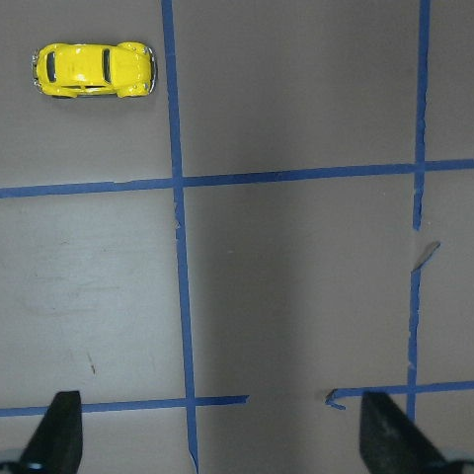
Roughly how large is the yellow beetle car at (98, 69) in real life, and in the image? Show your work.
True size ≈ 11.5 cm
Edges: (33, 71), (156, 68)
Size in pixels = √((156 − 33)² + (71 − 68)²) = 123 px
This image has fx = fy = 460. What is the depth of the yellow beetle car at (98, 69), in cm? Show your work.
Depth = focal length × true size / size in pixels = 460 × 11.5 / 123 = 43.0 cm
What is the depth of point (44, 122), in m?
0.448
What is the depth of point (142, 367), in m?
0.493
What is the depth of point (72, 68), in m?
0.411
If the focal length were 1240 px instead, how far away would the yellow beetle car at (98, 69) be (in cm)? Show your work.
Depth = focal length × true size / size in pixels = 1240 × 11.5 / 123 = 115.9 cm
